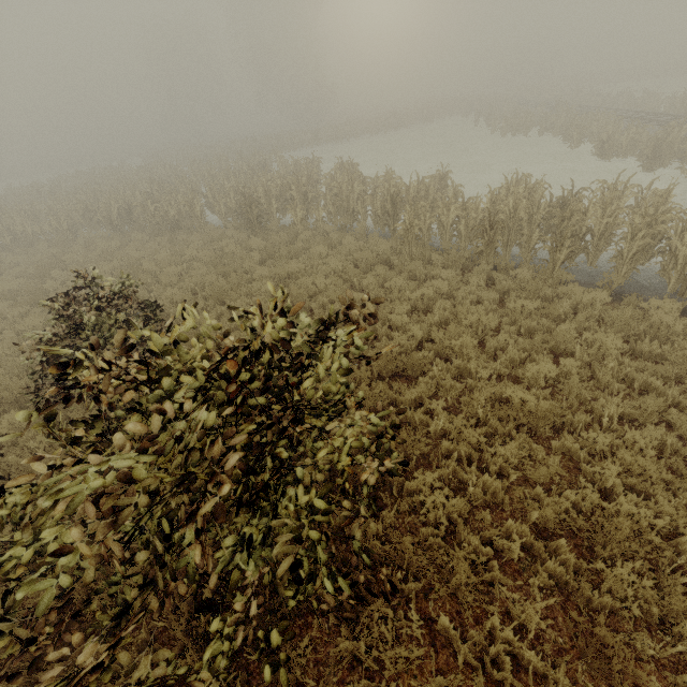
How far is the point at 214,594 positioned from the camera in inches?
154

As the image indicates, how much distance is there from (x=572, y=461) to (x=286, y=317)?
16.3 ft

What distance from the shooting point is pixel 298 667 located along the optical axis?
360cm

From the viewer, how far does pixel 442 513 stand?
4.61m

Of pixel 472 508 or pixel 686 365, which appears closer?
pixel 472 508

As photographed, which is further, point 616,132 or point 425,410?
point 616,132

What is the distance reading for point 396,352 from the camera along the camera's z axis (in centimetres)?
752

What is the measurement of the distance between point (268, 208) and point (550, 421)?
45.6ft

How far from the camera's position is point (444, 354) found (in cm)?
713

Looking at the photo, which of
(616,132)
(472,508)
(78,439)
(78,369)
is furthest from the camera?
(616,132)

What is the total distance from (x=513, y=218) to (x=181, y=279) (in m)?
11.3

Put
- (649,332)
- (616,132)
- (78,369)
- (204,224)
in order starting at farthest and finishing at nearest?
1. (616,132)
2. (204,224)
3. (649,332)
4. (78,369)

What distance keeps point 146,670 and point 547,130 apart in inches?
1354

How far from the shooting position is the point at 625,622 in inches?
143

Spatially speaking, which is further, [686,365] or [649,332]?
[649,332]

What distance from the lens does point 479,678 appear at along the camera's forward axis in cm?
335

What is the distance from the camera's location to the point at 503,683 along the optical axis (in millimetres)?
3404

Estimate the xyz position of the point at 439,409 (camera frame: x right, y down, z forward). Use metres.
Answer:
(1.62, 1.11, 5.80)

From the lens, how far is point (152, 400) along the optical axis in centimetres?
279
